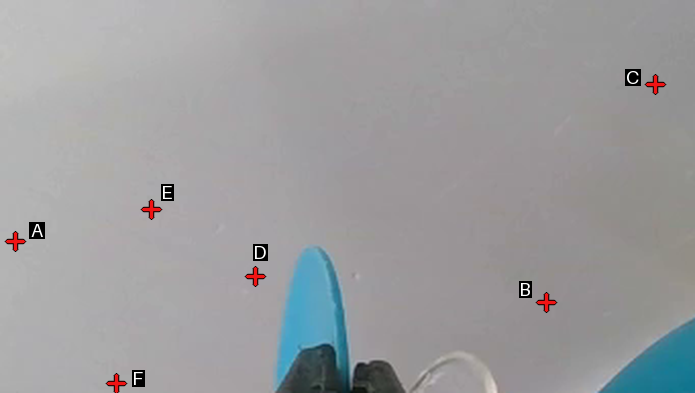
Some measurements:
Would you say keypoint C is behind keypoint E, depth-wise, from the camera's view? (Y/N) N.
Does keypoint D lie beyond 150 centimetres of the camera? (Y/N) N.
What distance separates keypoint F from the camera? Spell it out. Seventy-eight centimetres.
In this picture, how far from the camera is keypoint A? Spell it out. Sixty-two centimetres.
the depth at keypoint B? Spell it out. Sixty-two centimetres.
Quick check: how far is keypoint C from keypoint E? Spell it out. Thirty-two centimetres.
